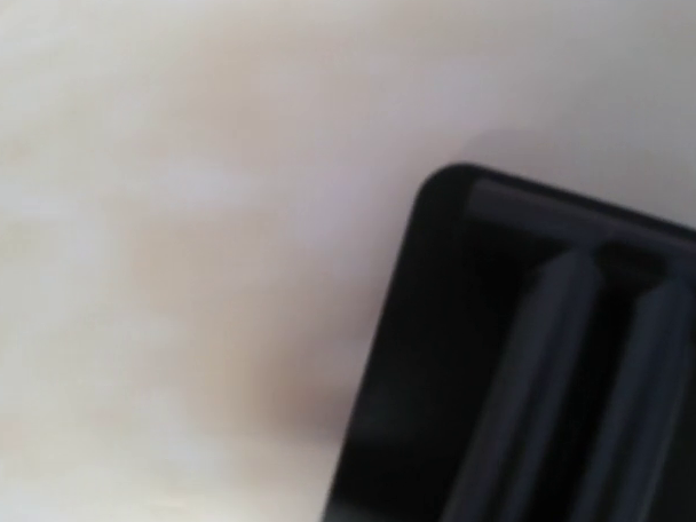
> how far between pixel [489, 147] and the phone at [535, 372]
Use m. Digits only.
0.046
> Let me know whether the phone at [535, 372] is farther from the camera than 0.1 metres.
no
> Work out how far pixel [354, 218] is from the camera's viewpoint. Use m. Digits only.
0.111
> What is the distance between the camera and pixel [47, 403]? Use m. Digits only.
0.134
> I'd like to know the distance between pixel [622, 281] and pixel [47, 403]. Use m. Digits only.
0.131
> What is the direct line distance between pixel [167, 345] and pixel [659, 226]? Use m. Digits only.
0.099
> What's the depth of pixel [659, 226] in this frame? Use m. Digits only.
0.080
